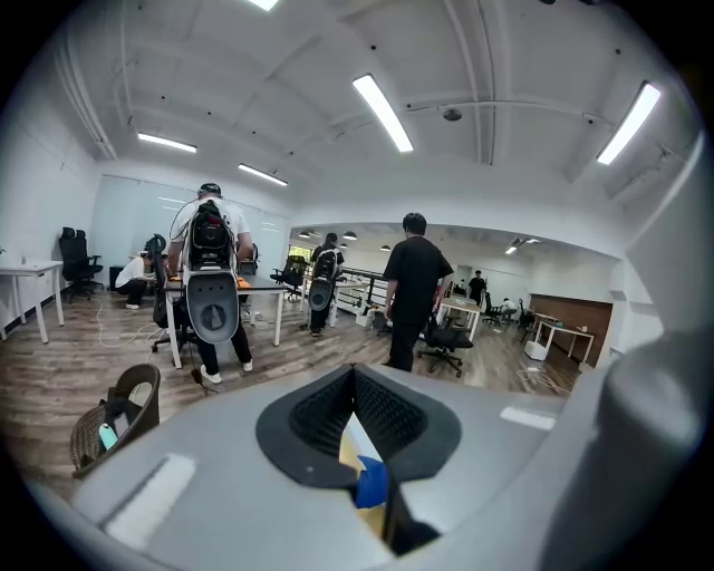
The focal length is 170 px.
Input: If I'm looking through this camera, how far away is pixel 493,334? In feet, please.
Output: Roughly 12.6 ft.
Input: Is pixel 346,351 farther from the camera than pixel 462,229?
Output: No.
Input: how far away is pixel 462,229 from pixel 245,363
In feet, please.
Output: Roughly 12.3 ft.
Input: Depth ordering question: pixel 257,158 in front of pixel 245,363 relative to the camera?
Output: No.
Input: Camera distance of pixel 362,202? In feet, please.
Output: Roughly 12.7 ft.
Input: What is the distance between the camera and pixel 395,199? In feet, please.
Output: Roughly 11.0 ft.
